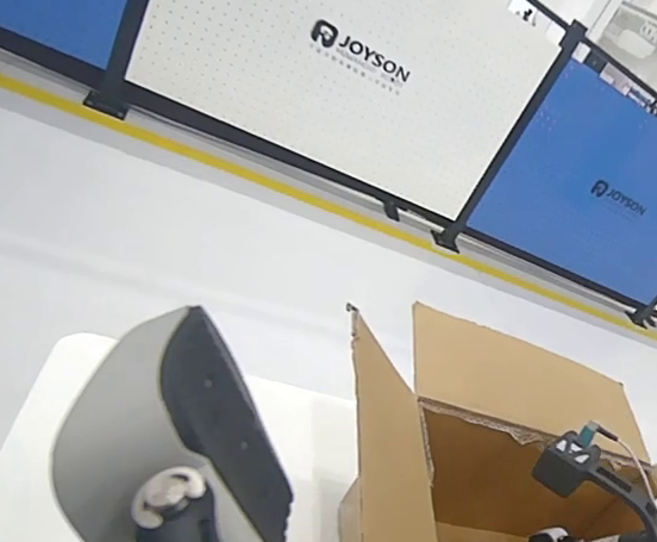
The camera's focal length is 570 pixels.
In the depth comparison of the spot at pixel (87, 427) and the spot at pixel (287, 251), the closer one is the spot at pixel (87, 427).
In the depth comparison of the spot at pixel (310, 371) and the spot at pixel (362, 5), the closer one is the spot at pixel (310, 371).
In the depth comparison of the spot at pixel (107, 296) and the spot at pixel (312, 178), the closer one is the spot at pixel (107, 296).
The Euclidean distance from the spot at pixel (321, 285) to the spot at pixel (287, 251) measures 0.18 m.
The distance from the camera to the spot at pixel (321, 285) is 2.08 m.
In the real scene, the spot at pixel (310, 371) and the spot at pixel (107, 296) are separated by 0.54 m, point to point.
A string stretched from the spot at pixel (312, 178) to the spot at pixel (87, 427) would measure 2.66 m.
